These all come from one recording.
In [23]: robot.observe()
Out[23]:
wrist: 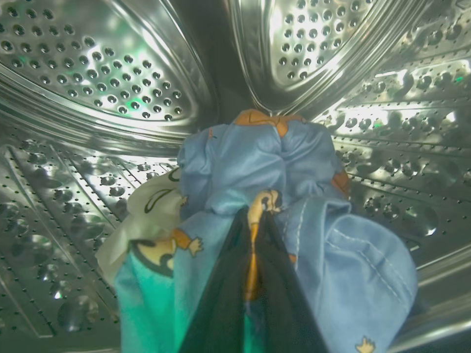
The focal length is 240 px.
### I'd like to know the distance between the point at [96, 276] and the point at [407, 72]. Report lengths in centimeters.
32.9 centimetres

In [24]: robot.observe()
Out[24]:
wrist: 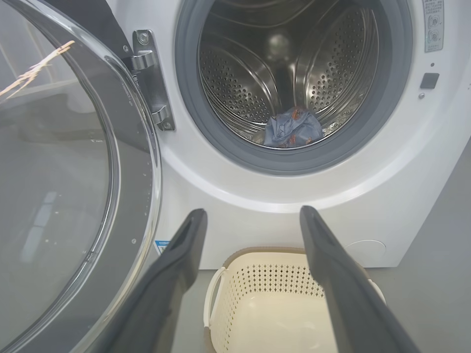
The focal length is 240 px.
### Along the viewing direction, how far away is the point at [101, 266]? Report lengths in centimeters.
27.6 centimetres

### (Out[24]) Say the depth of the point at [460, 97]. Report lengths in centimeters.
29.4 centimetres

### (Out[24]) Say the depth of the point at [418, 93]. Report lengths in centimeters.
31.4 centimetres

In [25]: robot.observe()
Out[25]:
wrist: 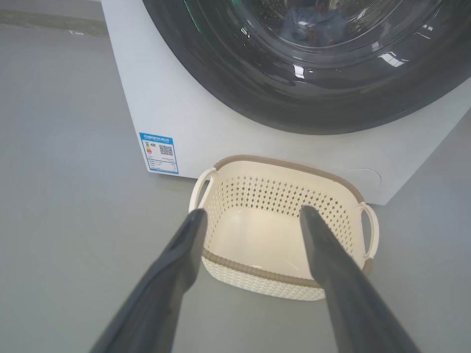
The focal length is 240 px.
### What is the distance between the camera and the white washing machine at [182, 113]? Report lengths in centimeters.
42.4 centimetres

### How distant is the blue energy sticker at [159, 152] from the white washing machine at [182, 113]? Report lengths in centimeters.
12.0 centimetres

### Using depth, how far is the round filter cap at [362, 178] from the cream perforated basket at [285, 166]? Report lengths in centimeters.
17.3 centimetres

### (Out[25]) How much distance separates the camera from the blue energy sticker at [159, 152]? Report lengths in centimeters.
50.6 centimetres

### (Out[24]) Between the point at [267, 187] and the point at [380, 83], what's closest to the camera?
the point at [380, 83]

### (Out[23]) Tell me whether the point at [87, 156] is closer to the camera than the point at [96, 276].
no

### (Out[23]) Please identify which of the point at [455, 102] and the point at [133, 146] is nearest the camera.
the point at [455, 102]

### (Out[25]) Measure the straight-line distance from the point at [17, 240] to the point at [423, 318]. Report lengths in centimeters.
72.8 centimetres

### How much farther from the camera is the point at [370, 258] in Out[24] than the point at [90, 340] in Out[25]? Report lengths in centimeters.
14.9 centimetres

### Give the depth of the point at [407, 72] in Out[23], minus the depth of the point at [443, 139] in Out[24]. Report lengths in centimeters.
-12.2 centimetres

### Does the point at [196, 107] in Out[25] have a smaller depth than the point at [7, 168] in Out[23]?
no

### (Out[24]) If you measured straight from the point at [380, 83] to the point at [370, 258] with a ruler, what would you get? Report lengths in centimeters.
37.3 centimetres

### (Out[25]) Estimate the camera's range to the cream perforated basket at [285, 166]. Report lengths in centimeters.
44.4 centimetres

